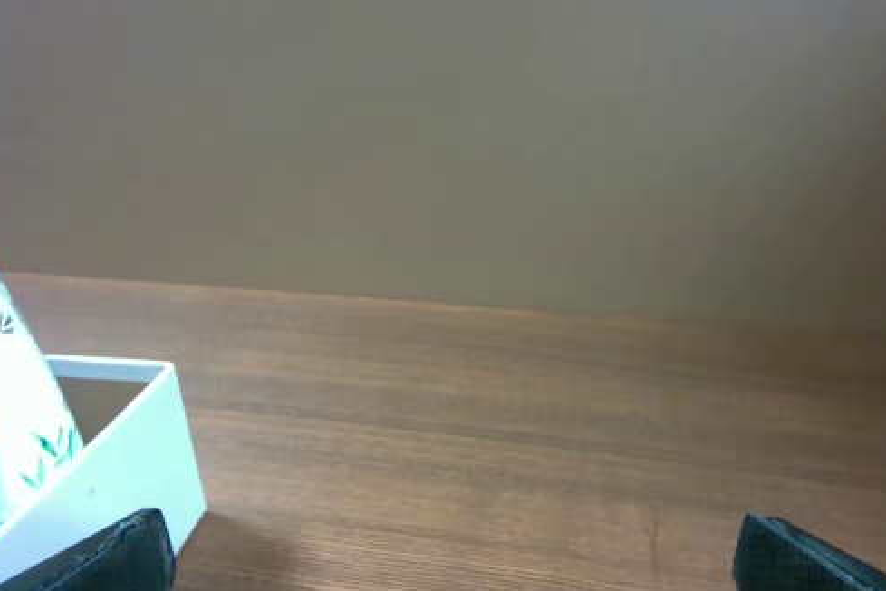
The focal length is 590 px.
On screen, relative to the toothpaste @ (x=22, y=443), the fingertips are lower.
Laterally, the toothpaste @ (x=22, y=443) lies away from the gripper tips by 7.8 in to the left.
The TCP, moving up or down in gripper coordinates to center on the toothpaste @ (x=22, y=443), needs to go 3.3 in down.
